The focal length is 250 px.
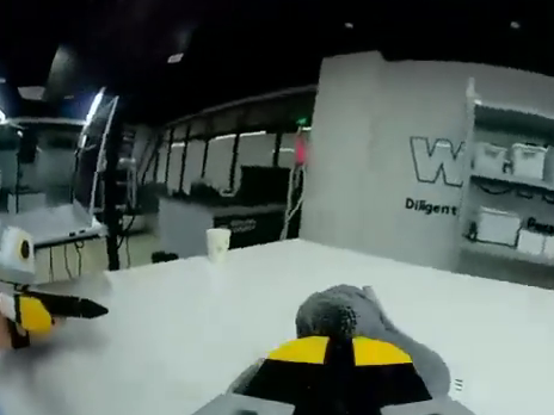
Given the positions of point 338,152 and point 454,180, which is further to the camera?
point 338,152

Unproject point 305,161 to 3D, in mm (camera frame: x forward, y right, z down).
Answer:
(2705, 295, -499)

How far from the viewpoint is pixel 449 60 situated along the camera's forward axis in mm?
1915

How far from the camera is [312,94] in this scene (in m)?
3.466

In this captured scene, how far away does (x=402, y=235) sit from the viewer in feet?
7.562

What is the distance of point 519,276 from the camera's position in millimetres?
1449

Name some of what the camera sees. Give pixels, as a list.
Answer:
- towel (339,311)

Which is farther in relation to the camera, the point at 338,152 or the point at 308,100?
the point at 308,100

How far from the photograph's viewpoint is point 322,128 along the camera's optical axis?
2675 mm

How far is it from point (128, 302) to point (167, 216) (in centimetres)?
228.9

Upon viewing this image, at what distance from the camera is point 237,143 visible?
14.379 feet

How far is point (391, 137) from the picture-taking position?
235.7cm

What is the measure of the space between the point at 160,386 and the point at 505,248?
82.58 inches

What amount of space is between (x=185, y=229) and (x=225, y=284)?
1.917m

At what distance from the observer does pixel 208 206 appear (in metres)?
2.121

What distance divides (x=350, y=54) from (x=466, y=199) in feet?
6.889

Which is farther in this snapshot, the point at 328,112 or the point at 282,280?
the point at 328,112

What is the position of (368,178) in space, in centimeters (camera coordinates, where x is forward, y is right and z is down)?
(248.5, 93.5, -31.1)
